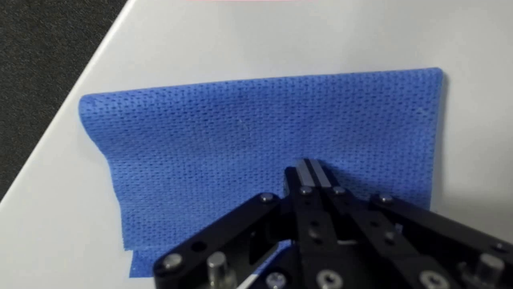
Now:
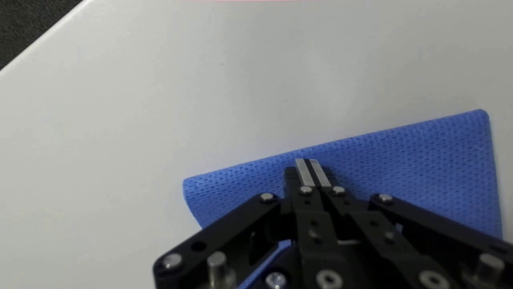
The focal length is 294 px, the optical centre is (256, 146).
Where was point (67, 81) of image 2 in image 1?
out of view
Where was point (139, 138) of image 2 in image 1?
[323, 31]
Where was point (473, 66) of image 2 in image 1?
out of view
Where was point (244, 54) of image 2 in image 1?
out of view
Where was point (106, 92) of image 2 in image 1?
out of view
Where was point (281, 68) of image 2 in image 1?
out of view
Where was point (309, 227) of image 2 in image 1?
on the gripper
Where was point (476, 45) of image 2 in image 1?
out of view
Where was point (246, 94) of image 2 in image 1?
out of view
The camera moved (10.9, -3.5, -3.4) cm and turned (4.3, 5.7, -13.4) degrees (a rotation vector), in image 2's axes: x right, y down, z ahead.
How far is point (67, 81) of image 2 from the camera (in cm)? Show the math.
In image 1: out of view, so can't triangulate
Estimated depth ≈ 18.5 cm
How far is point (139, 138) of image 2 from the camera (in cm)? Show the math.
In image 1: (323, 31)
Lens distortion: small
Without the rotation = (323, 31) rotated by (-4.3, -5.7, 13.4) degrees = (313, 72)
Disparity in x = 313 − 139 = 174 px
Pixels from centre = 313 − 256 = 57 px
Depth = (focal length × move right − pixels from centre × move ahead) ÷ disparity = (294 × 10.9 − 57 × (-3.4)) ÷ 174 = (3204.6 − (-193.8)) ÷ 174 = 3398.4 ÷ 174 = 19.5 cm
